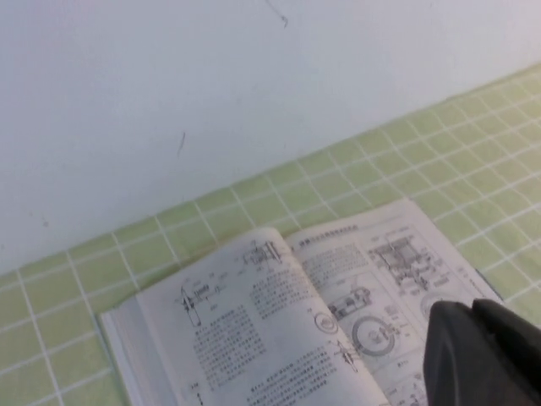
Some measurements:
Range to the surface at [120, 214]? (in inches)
22in

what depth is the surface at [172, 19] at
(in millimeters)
435mm

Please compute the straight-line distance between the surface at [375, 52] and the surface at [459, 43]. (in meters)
0.18m

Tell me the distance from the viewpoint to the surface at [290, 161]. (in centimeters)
69cm

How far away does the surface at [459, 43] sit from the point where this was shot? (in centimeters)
73cm

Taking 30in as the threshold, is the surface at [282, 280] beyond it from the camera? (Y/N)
N

